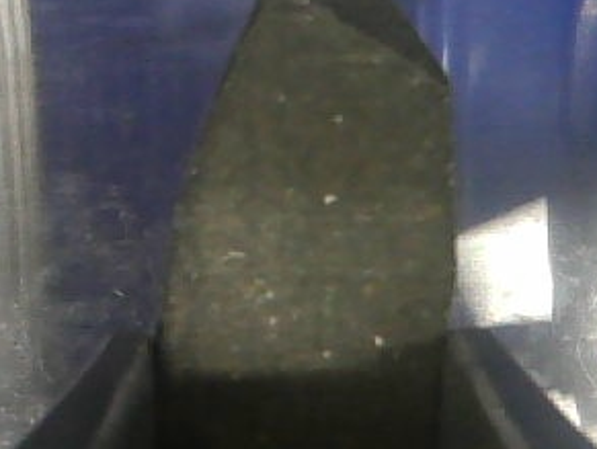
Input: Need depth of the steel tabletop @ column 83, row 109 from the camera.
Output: 41.8 cm
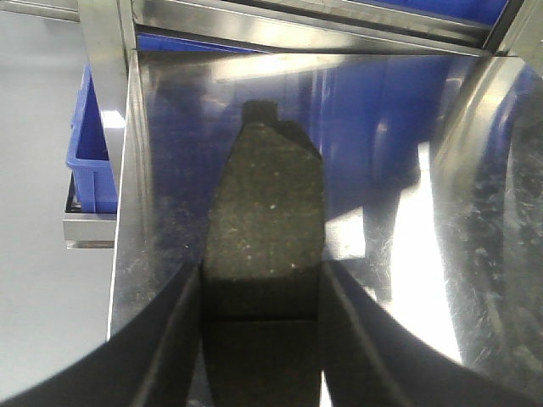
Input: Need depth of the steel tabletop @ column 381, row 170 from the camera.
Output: 45.4 cm
